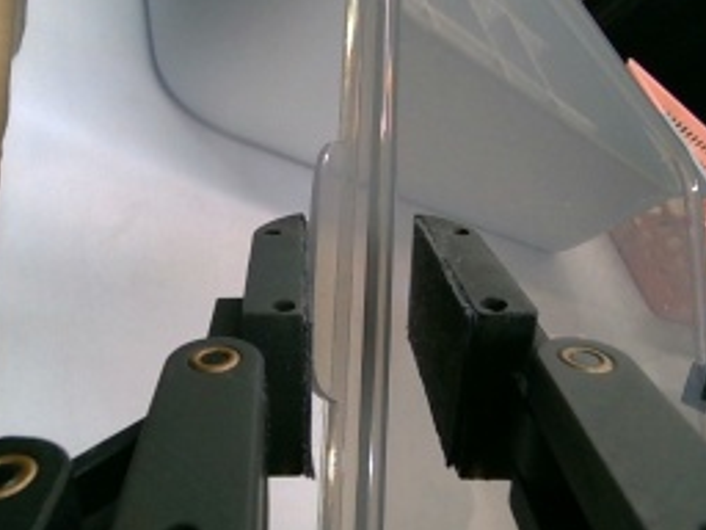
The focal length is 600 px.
What's the spatial distance between pixel (86, 111) and pixel (370, 224)? Use millimetres. Leave out the unit.
123
distance camera pixel (86, 111)
Use millimetres. Leave out the unit.
179
Is pixel (136, 346) in excess of 300 millimetres from the lens? (Y/N)
N
In terms of depth, which comes first from the camera: pixel (668, 42) or pixel (6, 167)?
pixel (6, 167)
Say how far pixel (246, 122) is from pixel (668, 42). Use millimetres. Leave out the unit.
1688
How much distance separates the camera from pixel (370, 224)? Use millimetres. Leave out the unit.
102
Work out how far pixel (133, 9) is from the camera's viewpoint. Use millimetres. Leave out the unit.
221
Not the pixel distance, the real one: how far is pixel (136, 346) from pixel (6, 167)? Use millimetres. Leave out the unit.
59
